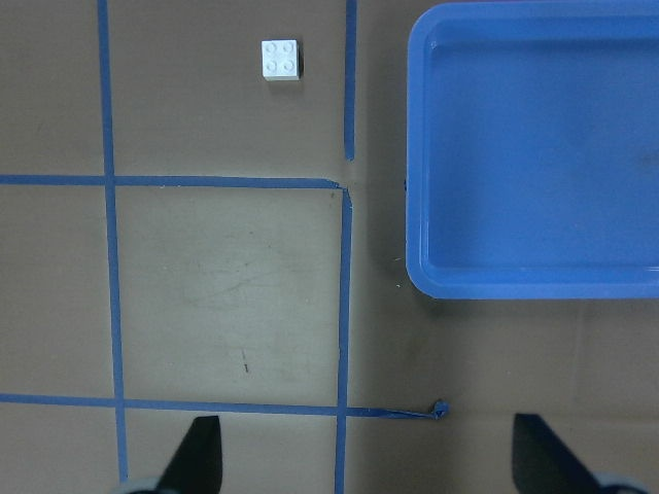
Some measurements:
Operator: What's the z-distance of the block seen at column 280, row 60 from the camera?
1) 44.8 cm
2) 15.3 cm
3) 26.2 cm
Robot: 1) 44.8 cm
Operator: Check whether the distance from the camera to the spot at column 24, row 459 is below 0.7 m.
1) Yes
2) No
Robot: 1) Yes
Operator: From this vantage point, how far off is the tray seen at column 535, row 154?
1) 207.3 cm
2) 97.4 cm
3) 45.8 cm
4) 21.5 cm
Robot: 3) 45.8 cm
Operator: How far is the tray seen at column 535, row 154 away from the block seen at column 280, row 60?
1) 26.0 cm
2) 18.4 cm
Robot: 1) 26.0 cm
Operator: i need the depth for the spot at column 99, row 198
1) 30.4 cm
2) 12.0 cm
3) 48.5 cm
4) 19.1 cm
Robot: 3) 48.5 cm
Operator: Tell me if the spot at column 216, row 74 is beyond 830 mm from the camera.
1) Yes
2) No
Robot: 2) No
